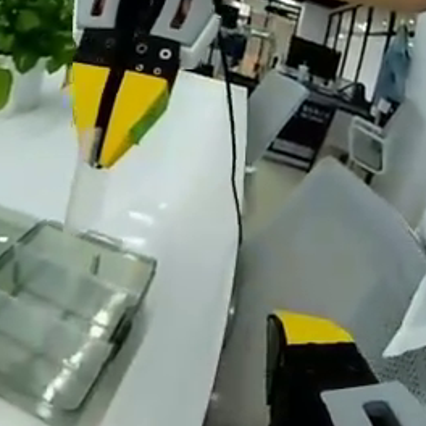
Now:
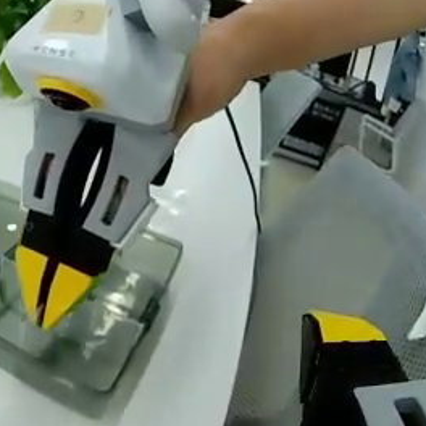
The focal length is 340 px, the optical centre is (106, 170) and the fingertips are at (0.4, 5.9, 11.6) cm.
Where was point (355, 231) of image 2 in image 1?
[335, 247]
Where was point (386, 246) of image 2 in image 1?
[366, 263]
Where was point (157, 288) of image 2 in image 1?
[129, 305]
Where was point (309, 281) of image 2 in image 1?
[289, 297]
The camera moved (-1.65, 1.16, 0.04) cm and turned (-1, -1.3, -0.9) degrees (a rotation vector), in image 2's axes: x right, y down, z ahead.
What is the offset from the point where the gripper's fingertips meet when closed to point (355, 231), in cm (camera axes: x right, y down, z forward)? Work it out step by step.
Match in image 1: (335, 247)
Lens distortion: too large to triangulate
Depth by eye ≈ 24.2 cm
Right of the camera ≈ 22.4 cm
Down from the camera ≈ 5.5 cm
From the fingertips = (right, down, depth) − fingertips = (22.4, 5.5, 24.2) − (0.4, 5.9, 11.6) = (22.0, -0.4, 12.6) cm
Would the fingertips close on that exact spot? no
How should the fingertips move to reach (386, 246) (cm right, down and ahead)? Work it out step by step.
Match in image 1: (366, 263)
Lens distortion: too large to triangulate
Depth by eye ≈ 20.0 cm
Right of the camera ≈ 22.6 cm
Down from the camera ≈ 6.1 cm
From the fingertips = (right, down, depth) − fingertips = (22.6, 6.1, 20.0) − (0.4, 5.9, 11.6) = (22.2, 0.2, 8.4) cm
Would the fingertips close on that exact spot? no
